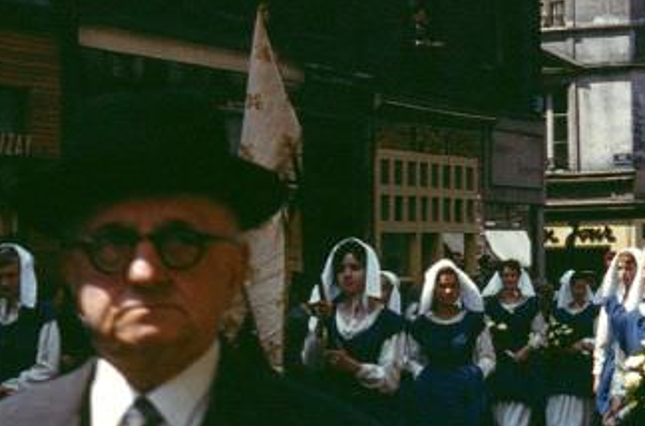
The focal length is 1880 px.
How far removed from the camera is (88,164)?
3028 millimetres

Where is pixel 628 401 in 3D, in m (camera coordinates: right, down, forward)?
(1.71, 1.05, 10.46)

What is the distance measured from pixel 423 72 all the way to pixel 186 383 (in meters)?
25.6

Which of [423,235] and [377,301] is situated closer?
[377,301]

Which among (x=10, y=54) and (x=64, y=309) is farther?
(x=10, y=54)

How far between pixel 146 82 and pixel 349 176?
18.6 feet

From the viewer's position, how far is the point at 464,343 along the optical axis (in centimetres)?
1478

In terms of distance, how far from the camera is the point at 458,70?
97.6 ft

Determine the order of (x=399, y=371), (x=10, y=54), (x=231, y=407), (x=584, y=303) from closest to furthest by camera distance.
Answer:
1. (x=231, y=407)
2. (x=399, y=371)
3. (x=10, y=54)
4. (x=584, y=303)

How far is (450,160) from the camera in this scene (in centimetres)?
2920

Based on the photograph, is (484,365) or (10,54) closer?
(484,365)

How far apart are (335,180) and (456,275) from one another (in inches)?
435

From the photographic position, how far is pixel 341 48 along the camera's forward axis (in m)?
25.6

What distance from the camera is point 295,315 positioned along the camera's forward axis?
17759 millimetres

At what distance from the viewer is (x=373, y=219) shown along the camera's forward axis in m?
26.1

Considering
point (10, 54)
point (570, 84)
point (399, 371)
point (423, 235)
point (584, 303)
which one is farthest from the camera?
point (570, 84)

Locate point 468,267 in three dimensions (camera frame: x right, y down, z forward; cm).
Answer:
(232, 87, 2979)

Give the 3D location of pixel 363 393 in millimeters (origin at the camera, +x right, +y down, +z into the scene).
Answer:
(306, 1340, 14054)

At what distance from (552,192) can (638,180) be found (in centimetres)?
210

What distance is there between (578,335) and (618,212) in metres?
22.3

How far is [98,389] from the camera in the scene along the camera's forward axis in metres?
3.01

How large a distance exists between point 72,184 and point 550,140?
41.6 meters

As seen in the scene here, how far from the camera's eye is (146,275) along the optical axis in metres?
3.00
